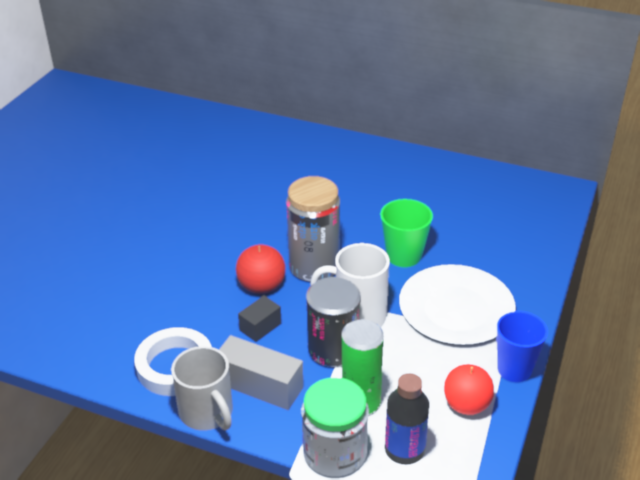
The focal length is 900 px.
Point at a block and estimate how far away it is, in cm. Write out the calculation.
Location: (263, 372)
Edges: (251, 396), (268, 349)
Apparent size = √((268 − 251)² + (396 − 349)²) = 50 px
Physical size ≈ 6.8 cm
Depth = focal length × physical size / apparent size = 900 × 6.8 / 50 = 122.4 cm
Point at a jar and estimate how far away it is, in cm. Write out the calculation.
Location: (335, 427)
Edges: (302, 427), (367, 427)
Apparent size = 367 − 302 = 65 px
Physical size ≈ 7.8 cm
Depth = focal length × physical size / apparent size = 900 × 7.8 / 65 = 108.0 cm
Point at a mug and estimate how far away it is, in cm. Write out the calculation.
Location: (207, 399)
Edges: (198, 347), (206, 429)
Apparent size = √((206 − 198)² + (429 − 347)²) = 82 px
Physical size ≈ 10.7 cm
Depth = focal length × physical size / apparent size = 900 × 10.7 / 82 = 117.4 cm
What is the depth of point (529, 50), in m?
1.50
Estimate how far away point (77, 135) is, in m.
1.74
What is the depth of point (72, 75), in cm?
192.0
